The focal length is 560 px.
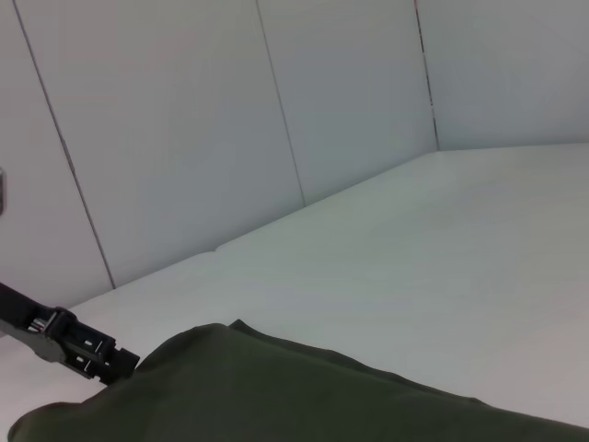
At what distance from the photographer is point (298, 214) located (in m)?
1.021

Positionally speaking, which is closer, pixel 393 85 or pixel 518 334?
pixel 518 334

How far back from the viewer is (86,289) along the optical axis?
0.831 metres

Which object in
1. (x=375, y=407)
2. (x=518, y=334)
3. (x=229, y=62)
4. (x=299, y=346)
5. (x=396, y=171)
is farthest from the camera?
(x=396, y=171)

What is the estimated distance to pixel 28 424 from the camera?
0.483 m

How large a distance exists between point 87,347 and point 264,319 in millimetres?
183

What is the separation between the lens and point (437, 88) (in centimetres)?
118.5

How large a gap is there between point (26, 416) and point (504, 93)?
947 mm

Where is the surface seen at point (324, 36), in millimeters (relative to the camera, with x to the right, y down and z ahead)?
(45, -347, 1039)

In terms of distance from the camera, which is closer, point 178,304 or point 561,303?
point 561,303

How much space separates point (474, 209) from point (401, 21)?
53.4 cm

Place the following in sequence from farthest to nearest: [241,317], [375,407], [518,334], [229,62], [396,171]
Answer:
[396,171] > [229,62] > [241,317] > [518,334] > [375,407]

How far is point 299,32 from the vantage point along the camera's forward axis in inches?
39.63

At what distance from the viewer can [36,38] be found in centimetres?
75.6

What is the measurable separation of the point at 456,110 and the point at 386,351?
82.1 cm

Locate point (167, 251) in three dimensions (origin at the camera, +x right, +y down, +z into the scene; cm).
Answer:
(-21.2, 4.5, 89.9)

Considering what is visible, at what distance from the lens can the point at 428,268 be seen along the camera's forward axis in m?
0.616

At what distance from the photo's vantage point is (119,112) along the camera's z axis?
832 millimetres

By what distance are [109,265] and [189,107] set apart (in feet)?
0.912

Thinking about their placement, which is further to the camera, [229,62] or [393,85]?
[393,85]

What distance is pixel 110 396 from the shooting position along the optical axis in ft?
1.634

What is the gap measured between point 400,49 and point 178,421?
0.932m

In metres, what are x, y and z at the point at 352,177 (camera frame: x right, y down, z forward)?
(0.106, -0.093, 1.117)
